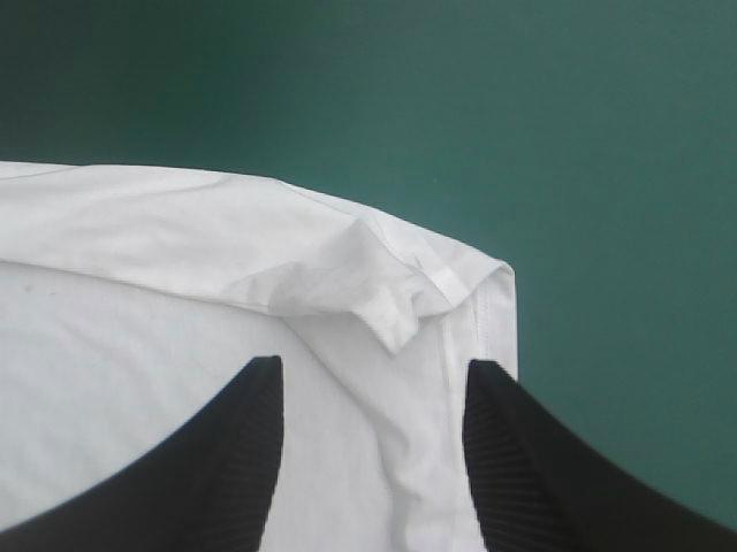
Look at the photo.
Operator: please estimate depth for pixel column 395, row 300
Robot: 32.4 centimeters
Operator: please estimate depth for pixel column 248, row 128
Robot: 34.4 centimeters
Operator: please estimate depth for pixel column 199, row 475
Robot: 7.5 centimeters
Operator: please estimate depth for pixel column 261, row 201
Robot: 33.0 centimeters
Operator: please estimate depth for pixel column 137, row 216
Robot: 33.3 centimeters
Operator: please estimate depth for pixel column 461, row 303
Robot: 32.2 centimeters
